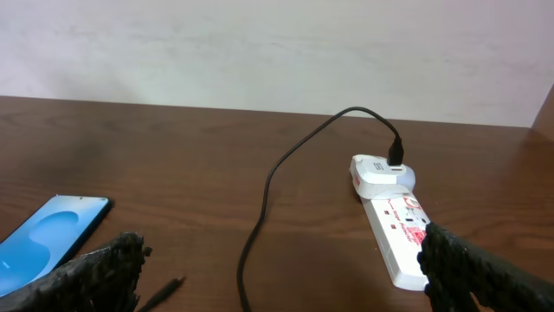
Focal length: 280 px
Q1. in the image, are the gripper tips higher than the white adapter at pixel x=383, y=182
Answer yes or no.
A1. No.

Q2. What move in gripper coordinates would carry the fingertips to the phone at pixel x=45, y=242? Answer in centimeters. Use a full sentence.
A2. The TCP reaches the phone at pixel x=45, y=242 after a tool-frame translation of 22.9 centimeters left, 12.3 centimeters down and 14.2 centimeters forward.

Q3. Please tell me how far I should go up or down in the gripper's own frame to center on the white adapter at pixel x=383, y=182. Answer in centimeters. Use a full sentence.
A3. The gripper's vertical error to the white adapter at pixel x=383, y=182, expressed in its own frame, is 10.0 centimeters down.

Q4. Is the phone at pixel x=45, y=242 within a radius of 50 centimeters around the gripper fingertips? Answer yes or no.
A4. Yes.

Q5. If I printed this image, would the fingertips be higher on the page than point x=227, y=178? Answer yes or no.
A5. No.

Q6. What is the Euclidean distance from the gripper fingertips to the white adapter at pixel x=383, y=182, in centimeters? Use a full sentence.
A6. The white adapter at pixel x=383, y=182 is located 27.9 centimeters from the end effector's fingertips.

